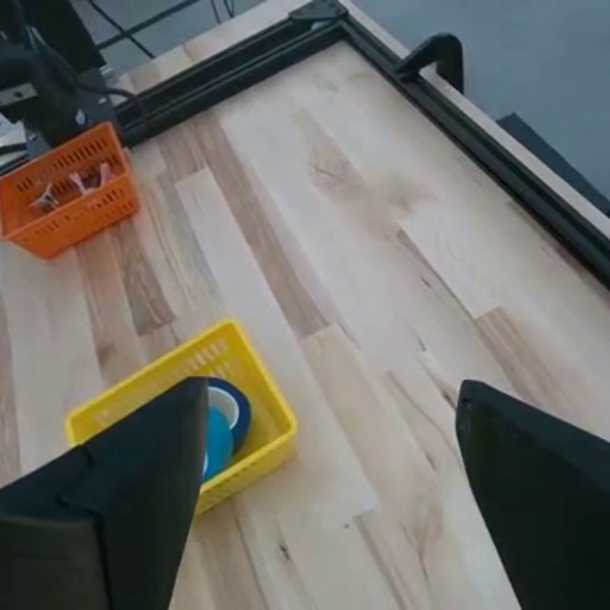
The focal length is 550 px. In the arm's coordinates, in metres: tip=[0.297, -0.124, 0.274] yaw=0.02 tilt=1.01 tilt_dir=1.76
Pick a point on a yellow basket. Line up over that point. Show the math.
Yellow basket: pixel (219, 354)
Where the gripper would land: (422, 606)
Offset right in the picture ≈ -0.130 m
Offset up in the picture ≈ 0.180 m
Picture right, in the arm's axes = (cos(yaw), sin(yaw)) = (cos(0.02), sin(0.02)) = (1.000, 0.020)
Picture up, in the arm's axes = (-sin(yaw), cos(yaw)) = (-0.020, 1.000)
Move = offset right × picture right + offset up × picture up = -0.130 × (1.000, 0.020) + 0.180 × (-0.020, 1.000) = (-0.134, 0.177) m
Goal = tip + move = (0.297, -0.124) + (-0.134, 0.177) = (0.163, 0.053) m
Distance to move = √((-0.134)² + 0.177²) = 0.222 m
Lined up before moving (within 0.02 m)? 0.222 ≥ 0.02, so no
